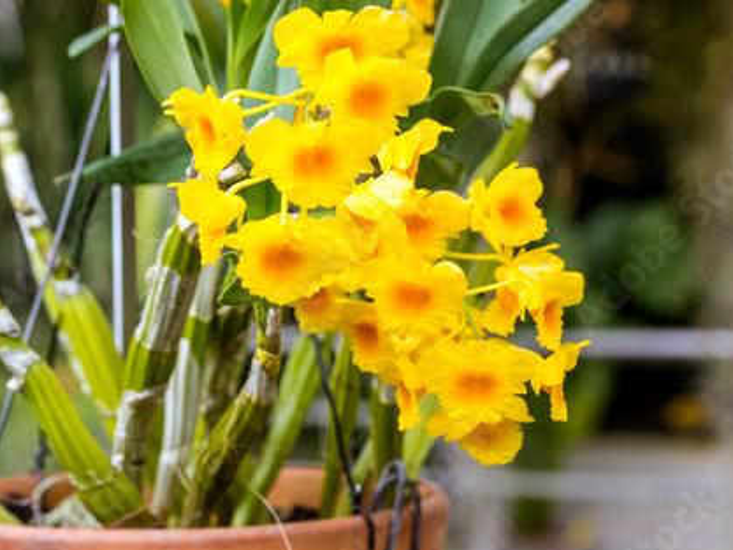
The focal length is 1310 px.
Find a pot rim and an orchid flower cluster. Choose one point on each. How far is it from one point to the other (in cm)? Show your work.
Pot rim: pixel (203, 536), depth ≈ 48.7 cm
Orchid flower cluster: pixel (384, 227), depth ≈ 44.0 cm
Gap in the image plane ≈ 13.0 cm
Depth gap = 48.7 - 44.0 = 4.7 cm
Straight-line distance = sqrt(gap in the image plane^2 + depth gap^2) = sqrt(13.0^2 + 4.7^2) = 13.8 cm
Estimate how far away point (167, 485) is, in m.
0.561
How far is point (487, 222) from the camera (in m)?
0.473
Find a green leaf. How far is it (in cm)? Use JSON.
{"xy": [143, 162], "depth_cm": 52.2}
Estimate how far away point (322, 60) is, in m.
0.447
